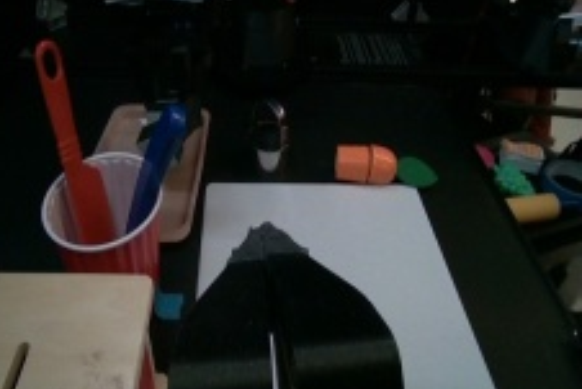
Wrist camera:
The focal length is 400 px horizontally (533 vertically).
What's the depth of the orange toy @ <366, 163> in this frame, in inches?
Looks like 16.4 in.
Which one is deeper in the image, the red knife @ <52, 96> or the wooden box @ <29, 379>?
It would be the red knife.
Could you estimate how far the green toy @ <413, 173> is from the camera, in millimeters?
Roughly 440 mm from the viewpoint.
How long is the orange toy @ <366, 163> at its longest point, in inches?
My estimate is 2.6 in.
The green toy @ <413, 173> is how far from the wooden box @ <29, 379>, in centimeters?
Estimated: 38.6 cm.
